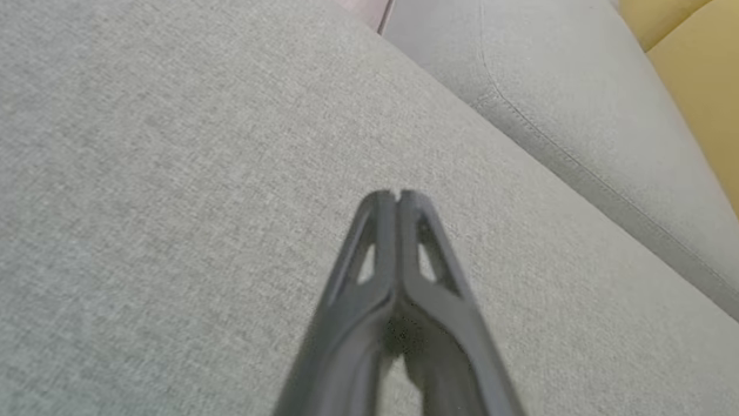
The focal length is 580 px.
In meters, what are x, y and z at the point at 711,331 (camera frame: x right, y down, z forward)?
(0.243, 0.088, 0.402)

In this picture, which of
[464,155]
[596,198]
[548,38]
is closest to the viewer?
[464,155]

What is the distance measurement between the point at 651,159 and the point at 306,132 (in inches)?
22.54

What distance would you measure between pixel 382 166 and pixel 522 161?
0.168 m

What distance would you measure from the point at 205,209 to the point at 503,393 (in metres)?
0.140

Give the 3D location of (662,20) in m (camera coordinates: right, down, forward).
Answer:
(0.838, -0.537, 1.565)

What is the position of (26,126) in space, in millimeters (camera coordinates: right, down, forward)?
(-99, -24, 167)

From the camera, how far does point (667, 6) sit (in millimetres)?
1566

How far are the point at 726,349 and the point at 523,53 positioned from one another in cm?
38.0

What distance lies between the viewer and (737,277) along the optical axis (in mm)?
693

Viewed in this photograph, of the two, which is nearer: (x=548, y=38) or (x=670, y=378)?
(x=670, y=378)

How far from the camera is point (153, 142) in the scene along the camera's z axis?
0.624 ft

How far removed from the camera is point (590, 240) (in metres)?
0.365

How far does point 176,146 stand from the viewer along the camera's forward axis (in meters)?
0.195

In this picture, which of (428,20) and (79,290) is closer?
(79,290)

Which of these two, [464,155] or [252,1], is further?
[464,155]

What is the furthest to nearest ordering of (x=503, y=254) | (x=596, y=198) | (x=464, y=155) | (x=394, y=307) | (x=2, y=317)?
(x=596, y=198) > (x=464, y=155) > (x=503, y=254) > (x=2, y=317) > (x=394, y=307)

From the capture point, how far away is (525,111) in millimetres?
582

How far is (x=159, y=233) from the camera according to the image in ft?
0.565

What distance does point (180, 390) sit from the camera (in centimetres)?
15.1

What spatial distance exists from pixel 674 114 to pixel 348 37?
0.801m

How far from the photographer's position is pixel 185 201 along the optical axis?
184mm

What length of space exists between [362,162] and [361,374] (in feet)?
0.620
